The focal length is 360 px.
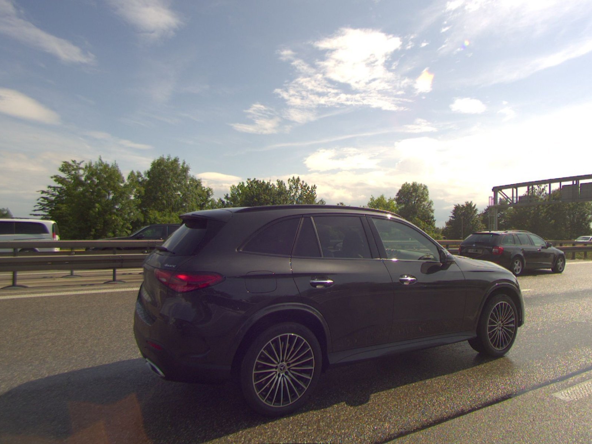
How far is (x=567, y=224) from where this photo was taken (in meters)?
66.4

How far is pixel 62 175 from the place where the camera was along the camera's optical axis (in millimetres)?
38659

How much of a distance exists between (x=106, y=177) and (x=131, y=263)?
110 ft

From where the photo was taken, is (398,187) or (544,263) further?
(398,187)

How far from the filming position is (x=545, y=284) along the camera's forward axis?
938cm

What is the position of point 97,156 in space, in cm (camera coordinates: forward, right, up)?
(3156, -1704, 542)

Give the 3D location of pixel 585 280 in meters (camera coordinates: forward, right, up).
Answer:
(10.51, 8.47, -1.64)

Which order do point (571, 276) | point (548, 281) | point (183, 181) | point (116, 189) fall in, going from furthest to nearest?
point (183, 181)
point (116, 189)
point (571, 276)
point (548, 281)

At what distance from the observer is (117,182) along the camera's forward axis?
103 feet

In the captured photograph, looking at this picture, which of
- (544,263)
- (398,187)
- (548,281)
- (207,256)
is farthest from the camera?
(398,187)

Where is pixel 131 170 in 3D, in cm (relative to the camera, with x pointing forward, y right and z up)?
(3355, -1505, 455)

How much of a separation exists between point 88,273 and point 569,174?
167ft

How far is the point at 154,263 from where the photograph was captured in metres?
2.49

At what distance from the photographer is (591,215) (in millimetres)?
69827

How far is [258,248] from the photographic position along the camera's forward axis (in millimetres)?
3564

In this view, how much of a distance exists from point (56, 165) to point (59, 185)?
97.6 inches

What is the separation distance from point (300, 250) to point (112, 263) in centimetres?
211

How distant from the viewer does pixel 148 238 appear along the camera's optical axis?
270cm

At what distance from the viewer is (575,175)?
42251 millimetres

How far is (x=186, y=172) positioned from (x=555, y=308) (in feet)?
120

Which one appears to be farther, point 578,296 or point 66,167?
point 66,167

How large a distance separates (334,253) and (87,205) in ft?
110

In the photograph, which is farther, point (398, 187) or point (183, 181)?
point (398, 187)
